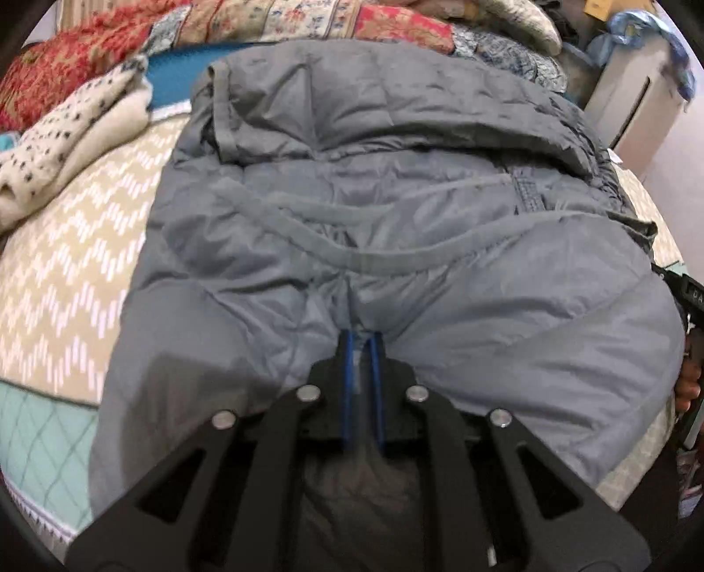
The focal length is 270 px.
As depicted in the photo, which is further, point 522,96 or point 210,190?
point 522,96

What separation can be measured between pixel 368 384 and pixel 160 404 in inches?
3.10

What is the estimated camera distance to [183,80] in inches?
10.72

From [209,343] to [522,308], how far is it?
0.420 feet

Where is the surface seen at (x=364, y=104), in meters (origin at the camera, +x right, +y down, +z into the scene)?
(0.006, -0.112, 0.150)

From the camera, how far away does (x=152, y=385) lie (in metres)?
0.074

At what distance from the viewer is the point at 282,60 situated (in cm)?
13.8

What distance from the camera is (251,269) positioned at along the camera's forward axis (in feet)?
0.353

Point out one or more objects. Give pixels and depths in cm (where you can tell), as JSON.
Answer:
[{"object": "bed cover", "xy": [74, 246]}, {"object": "grey puffy jacket", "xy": [396, 175], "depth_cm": 15.0}, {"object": "white cabinet", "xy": [629, 88]}, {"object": "white speckled blanket", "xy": [66, 131]}]

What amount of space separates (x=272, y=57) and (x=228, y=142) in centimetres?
7.5

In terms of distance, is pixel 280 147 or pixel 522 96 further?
pixel 522 96

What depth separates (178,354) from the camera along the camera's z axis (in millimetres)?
83

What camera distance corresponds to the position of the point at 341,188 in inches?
5.60

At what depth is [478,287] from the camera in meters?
0.108

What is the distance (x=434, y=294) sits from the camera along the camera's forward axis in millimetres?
112

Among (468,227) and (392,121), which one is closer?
(468,227)

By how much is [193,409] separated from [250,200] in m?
0.096

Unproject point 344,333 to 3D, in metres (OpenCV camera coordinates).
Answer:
(-0.004, 0.021, 0.105)
